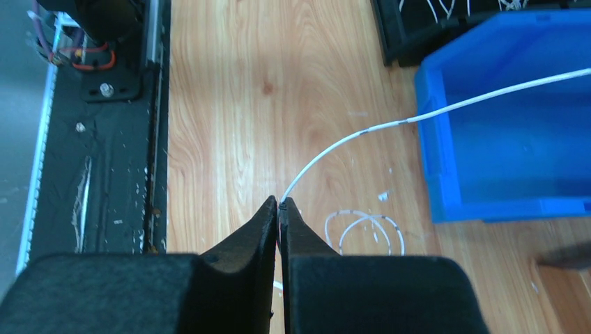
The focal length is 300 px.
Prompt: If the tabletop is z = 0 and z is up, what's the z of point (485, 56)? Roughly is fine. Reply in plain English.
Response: Point (485, 56) is 0.08 m above the tabletop.

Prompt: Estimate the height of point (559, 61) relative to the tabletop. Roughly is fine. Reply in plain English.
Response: Measured up from the tabletop, point (559, 61) is at 0.07 m.

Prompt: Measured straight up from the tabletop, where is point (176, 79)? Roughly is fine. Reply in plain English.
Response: Relative to the tabletop, the height of point (176, 79) is 0.00 m.

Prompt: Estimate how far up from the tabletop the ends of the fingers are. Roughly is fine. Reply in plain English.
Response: To bring its tips level with the tabletop, the hand must descend 0.16 m.

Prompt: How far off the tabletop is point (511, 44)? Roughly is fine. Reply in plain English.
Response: Point (511, 44) is 0.09 m above the tabletop.

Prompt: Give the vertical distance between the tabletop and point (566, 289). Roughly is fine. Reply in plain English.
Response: Measured up from the tabletop, point (566, 289) is at 0.03 m.

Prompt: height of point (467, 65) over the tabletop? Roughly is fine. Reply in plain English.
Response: Point (467, 65) is 0.06 m above the tabletop.

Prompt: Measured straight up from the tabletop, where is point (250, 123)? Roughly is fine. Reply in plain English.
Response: Relative to the tabletop, the height of point (250, 123) is 0.00 m.

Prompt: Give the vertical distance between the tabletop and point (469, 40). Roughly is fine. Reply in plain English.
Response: Relative to the tabletop, the height of point (469, 40) is 0.09 m.

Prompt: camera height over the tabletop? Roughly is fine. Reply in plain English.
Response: The camera is 0.31 m above the tabletop.

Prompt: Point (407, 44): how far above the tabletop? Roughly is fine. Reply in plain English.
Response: Point (407, 44) is 0.05 m above the tabletop.

